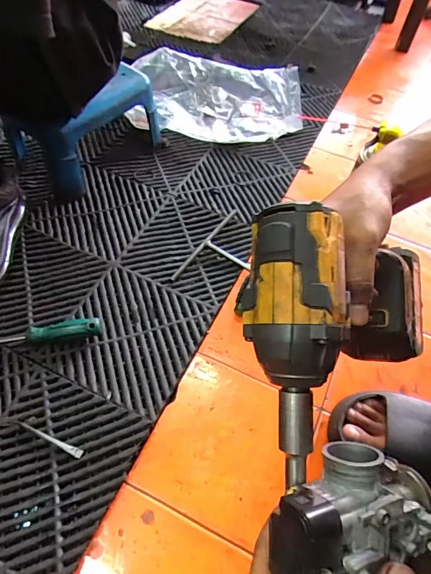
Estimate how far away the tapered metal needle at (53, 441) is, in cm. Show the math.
Edges: (19, 424), (82, 455)
Physical size ≈ 9.2 cm
Apparent size = sqrt((82 - 19)^2 + (455 - 424)^2) = 70 px
Focal length ≈ 370 px
Distance = focal length * physical size / apparent size = 370 * 9.2 / 70 = 48.6 cm
